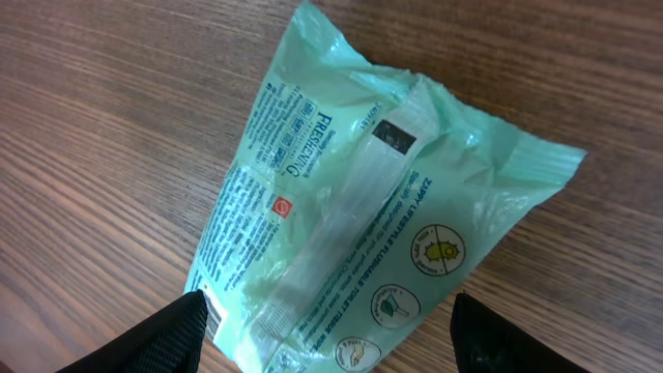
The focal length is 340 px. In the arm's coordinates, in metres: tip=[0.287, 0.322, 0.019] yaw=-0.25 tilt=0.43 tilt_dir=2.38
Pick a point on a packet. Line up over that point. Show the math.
Packet: pixel (383, 182)
Where the gripper would land: (327, 309)
Offset right in the image ≈ 0.014 m
Offset up in the image ≈ 0.038 m
Image right, in the arm's axes = (cos(yaw), sin(yaw)) = (cos(-0.25), sin(-0.25)) = (0.969, -0.247)
Image up, in the arm's axes = (-sin(yaw), cos(yaw)) = (0.247, 0.969)
Move = offset right × image right + offset up × image up = 0.014 × (0.969, -0.247) + 0.038 × (0.247, 0.969) = (0.023, 0.033) m
Target = tip + move = (0.287, 0.322) + (0.023, 0.033) = (0.310, 0.355) m
Length of the move = √(0.023² + 0.033²) = 0.040 m
Lined up before moving (within 0.02 m)? 0.040 ≥ 0.02, so no
